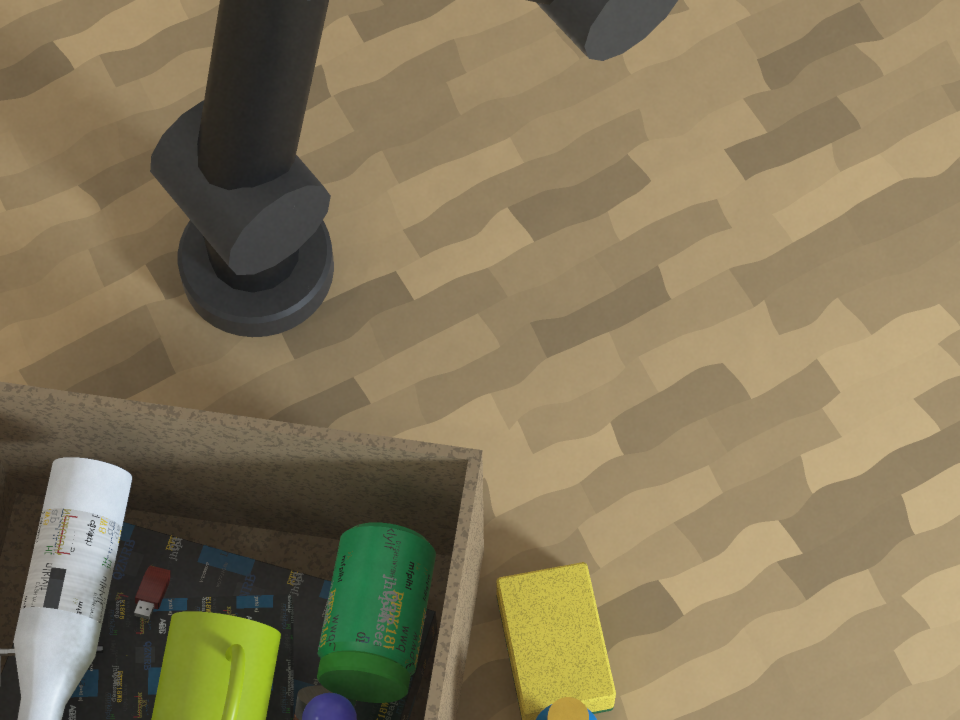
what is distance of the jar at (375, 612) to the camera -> Depth: 1.68 metres.
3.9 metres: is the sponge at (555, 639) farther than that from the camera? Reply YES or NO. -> NO
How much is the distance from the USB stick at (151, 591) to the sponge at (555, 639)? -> Close to 0.32 metres.
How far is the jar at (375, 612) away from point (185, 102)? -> 0.61 metres
